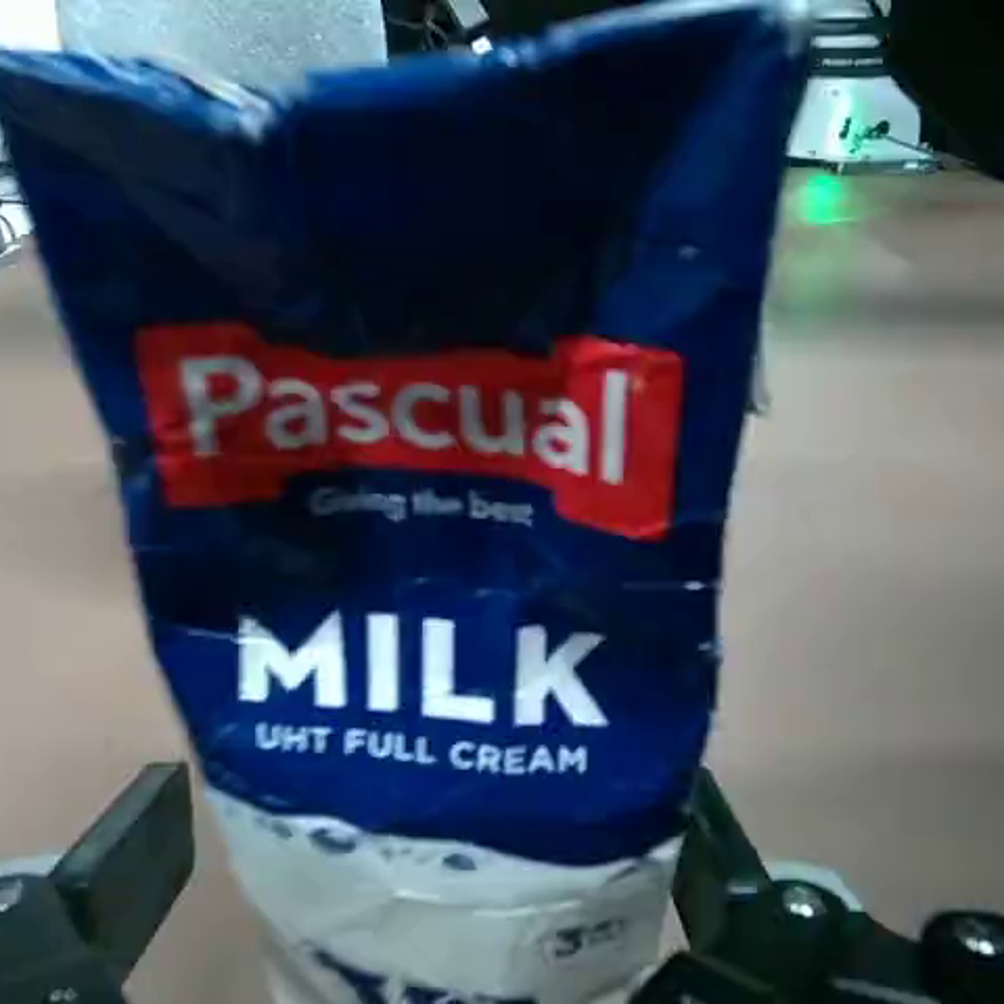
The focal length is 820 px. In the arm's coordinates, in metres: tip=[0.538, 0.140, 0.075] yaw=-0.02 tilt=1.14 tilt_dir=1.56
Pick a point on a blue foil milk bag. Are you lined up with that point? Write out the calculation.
Blue foil milk bag: pixel (415, 318)
Where the gripper would land, going straight down: (452, 984)
Gap right in the picture ≈ 0.006 m (as if seen from straight overhead; perspective puts the point's pixel left of the landing spot)
Gap up in the picture ≈ -0.029 m (as if seen from straight overhead; perspective puts the point's pixel above the landing spot)
Picture right, in the arm's axes = (cos(yaw), sin(yaw)) = (cos(-0.02), sin(-0.02)) = (1.000, -0.020)
Picture up, in the arm's axes = (-sin(yaw), cos(yaw)) = (0.020, 1.000)
Move = gap right · picture right + gap up · picture up = 0.006 · (1.000, -0.020) + (-0.029) · (0.020, 1.000) = (0.005, -0.029) m
Goal = tip + move = (0.538, 0.140) + (0.005, -0.029) = (0.543, 0.111) m
Length of the move = √(0.005² + (-0.029)²) = 0.029 m
Lined up (within 0.02 m)? 0.029 ≥ 0.02, so no
